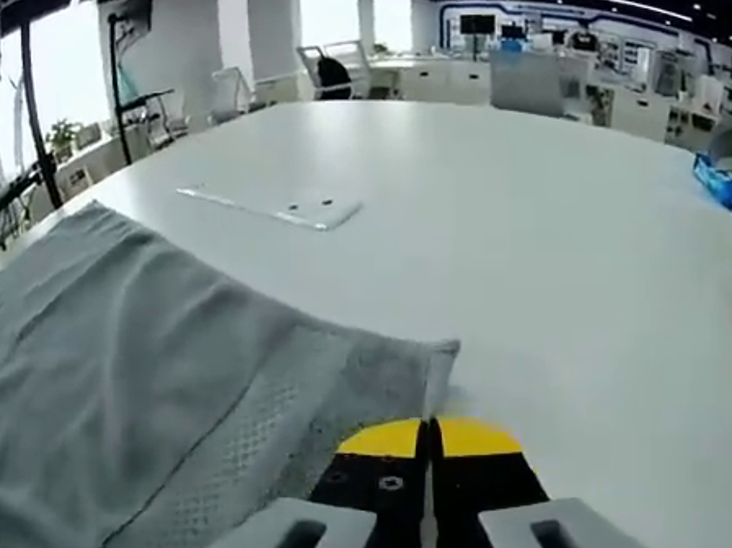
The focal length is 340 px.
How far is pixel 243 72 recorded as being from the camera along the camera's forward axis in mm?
3661

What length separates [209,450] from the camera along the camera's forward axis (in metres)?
0.138

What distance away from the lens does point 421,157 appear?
0.419 m

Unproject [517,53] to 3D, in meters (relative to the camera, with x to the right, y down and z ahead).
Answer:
(0.864, -1.347, 1.633)

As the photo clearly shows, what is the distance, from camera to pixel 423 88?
7.735 ft

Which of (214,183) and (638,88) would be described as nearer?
(214,183)

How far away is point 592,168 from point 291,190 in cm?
38.0

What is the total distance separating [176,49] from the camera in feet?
11.433

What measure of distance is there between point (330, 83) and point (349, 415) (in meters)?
2.541

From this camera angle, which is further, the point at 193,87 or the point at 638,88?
the point at 193,87

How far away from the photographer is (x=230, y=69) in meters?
2.818

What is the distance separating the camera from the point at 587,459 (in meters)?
0.112

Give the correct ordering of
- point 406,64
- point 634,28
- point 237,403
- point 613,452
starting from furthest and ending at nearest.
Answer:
point 634,28, point 406,64, point 237,403, point 613,452

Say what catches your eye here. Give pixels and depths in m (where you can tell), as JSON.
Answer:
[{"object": "counter", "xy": [566, 260], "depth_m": 0.223}, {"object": "flat clear strip", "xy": [273, 207]}]

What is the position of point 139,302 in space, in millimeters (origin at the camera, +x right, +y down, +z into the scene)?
(-185, 24, 236)

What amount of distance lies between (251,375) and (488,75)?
7.796 ft

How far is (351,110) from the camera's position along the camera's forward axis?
2.473 ft

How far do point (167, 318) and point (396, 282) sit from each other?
16.6 centimetres
